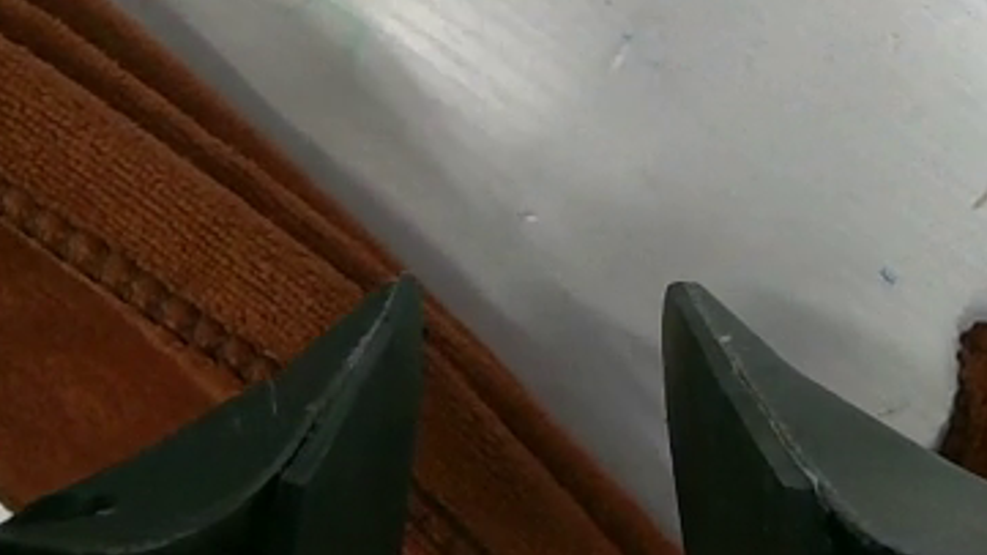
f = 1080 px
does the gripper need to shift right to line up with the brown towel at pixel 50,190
no
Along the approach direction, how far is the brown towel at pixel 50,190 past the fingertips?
1.2cm
